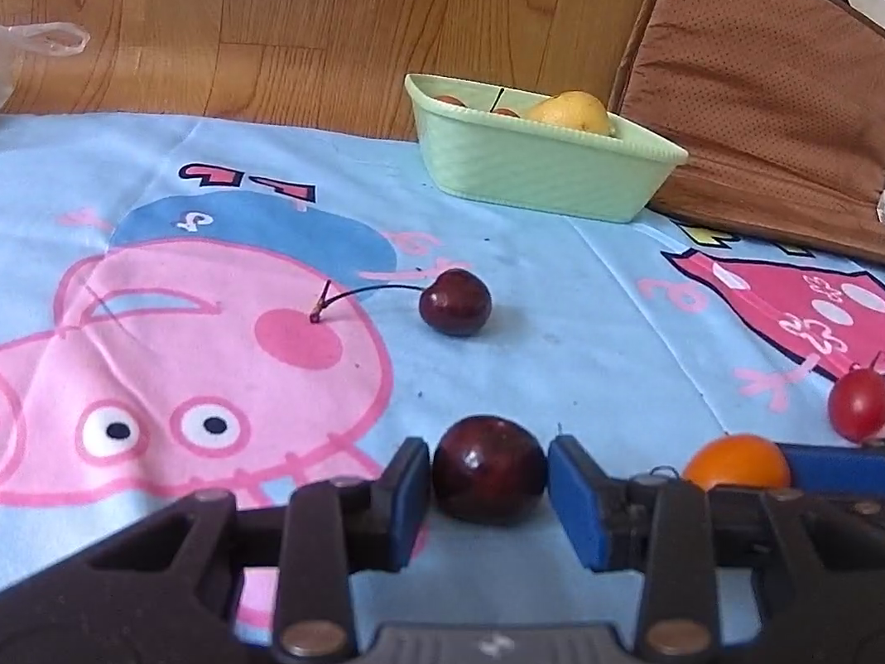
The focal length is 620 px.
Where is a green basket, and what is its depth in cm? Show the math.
Location: (539, 156)
Edge pixels: (415, 128), (673, 169)
Span in pixels = √((673 - 415)² + (169 - 128)²) = 261 px
Actual span ≈ 15.6 cm
Depth = focal length × actual span / span in pixels = 620 × 15.6 / 261 = 37.1 cm
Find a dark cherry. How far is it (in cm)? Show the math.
Location: (489, 470)
Edge pixels: (481, 525), (497, 417)
Span in pixels = √((497 - 481)² + (525 - 417)²) = 109 px
Actual span ≈ 2.8 cm
Depth = focal length × actual span / span in pixels = 620 × 2.8 / 109 = 15.9 cm
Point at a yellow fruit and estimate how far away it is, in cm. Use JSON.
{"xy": [576, 112], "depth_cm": 42.6}
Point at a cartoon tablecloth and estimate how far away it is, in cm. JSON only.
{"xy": [26, 238], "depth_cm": 21.1}
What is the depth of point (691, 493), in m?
0.097
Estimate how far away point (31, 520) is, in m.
0.114
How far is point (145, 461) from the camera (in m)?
0.141
